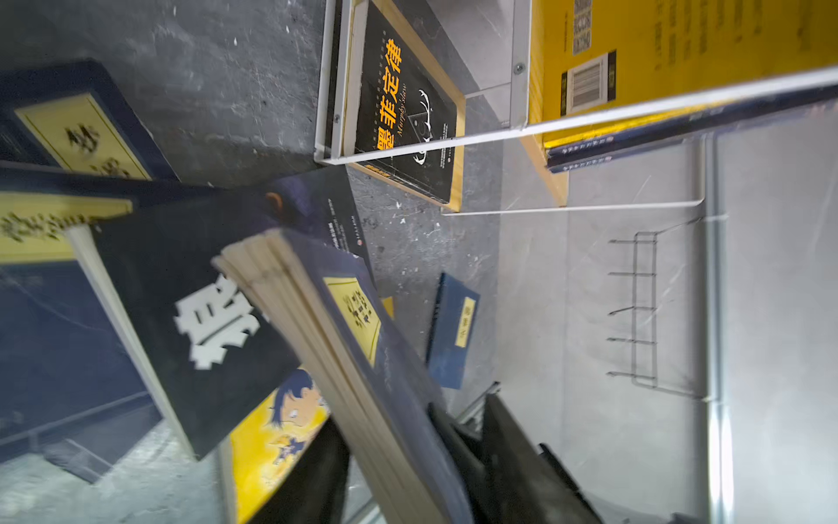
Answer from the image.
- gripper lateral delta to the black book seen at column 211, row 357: 13.0 centimeters left.
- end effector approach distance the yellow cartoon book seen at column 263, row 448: 8.8 centimeters.
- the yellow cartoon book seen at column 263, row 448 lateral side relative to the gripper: Left.
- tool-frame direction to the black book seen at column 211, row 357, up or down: Down.
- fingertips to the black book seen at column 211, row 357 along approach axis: 7.8 centimeters.
